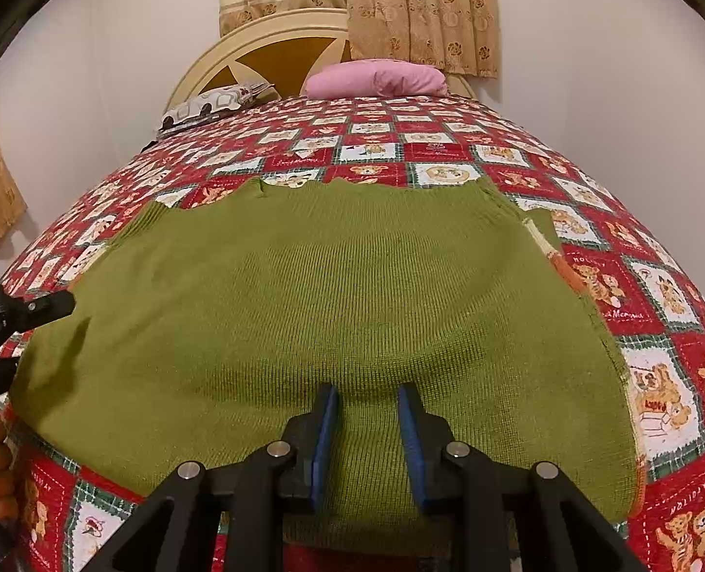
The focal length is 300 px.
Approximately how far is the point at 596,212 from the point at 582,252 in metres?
0.116

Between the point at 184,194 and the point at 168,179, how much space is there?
0.176 meters

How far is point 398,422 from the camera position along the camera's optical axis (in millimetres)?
97

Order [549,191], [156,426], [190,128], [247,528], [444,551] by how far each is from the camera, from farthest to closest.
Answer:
[190,128] > [549,191] > [156,426] > [444,551] > [247,528]

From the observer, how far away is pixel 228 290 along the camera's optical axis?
0.161 metres

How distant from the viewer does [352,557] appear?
7.2 cm

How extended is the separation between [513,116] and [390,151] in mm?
1510

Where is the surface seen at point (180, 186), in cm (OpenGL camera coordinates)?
(-26.0, 15.6, -37.8)

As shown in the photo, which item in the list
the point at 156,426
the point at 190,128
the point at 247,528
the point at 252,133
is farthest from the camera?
the point at 190,128

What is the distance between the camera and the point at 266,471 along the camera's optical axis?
0.201 feet

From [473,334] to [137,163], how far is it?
3.748 ft

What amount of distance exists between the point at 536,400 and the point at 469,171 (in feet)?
0.927

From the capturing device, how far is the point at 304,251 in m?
0.179

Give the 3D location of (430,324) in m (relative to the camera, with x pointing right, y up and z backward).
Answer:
(0.033, -0.016, -0.123)

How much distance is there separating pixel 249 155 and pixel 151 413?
17.53 inches

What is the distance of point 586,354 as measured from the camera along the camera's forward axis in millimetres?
98

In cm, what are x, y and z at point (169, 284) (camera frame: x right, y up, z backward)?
(-12.5, 0.4, -17.7)

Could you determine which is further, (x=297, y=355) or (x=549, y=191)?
(x=549, y=191)

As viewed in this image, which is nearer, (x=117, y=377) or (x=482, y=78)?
(x=117, y=377)

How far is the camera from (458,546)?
0.039 meters

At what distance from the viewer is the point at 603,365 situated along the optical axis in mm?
92

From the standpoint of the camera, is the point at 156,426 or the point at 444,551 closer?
the point at 444,551

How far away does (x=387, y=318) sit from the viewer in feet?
0.428
